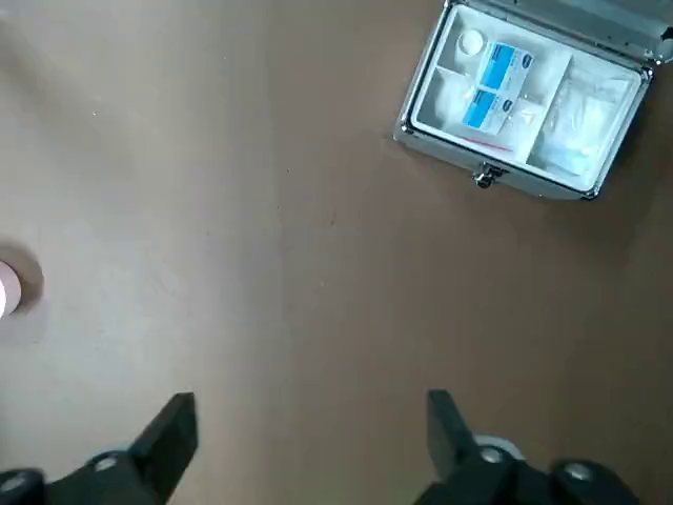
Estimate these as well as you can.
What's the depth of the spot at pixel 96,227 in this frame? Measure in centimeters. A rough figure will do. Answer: 62 cm
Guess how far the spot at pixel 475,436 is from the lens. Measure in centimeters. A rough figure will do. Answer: 65 cm
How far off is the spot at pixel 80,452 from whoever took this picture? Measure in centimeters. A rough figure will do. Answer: 69 cm
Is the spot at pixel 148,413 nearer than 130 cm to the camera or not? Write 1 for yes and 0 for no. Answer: 1
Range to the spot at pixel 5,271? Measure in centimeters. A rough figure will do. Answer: 63 cm
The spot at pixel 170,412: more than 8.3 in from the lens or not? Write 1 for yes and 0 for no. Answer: 0
